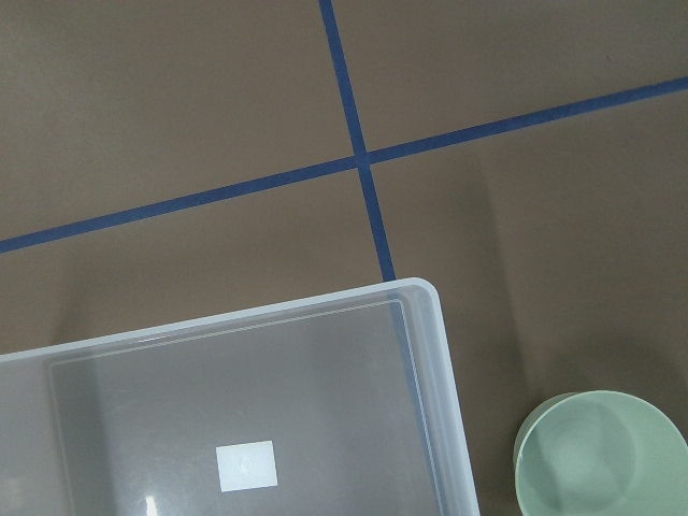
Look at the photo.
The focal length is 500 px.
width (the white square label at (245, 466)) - 44 mm
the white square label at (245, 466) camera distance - 389 mm
